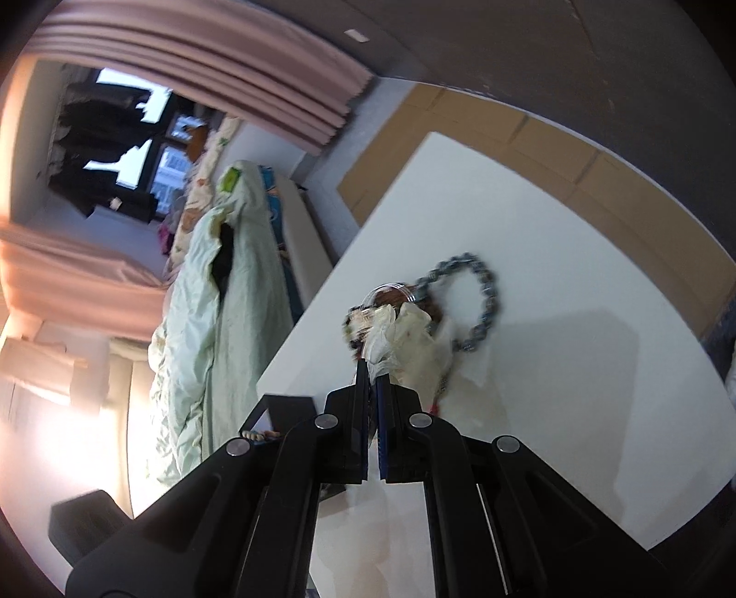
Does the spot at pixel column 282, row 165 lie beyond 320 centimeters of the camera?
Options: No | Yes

No

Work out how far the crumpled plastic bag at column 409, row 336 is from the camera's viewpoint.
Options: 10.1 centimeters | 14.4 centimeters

14.4 centimeters

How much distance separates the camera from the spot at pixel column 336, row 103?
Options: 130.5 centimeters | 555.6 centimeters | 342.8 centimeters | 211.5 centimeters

130.5 centimeters

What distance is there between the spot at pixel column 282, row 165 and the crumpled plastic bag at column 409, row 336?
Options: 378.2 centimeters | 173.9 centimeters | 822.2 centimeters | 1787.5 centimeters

173.9 centimeters

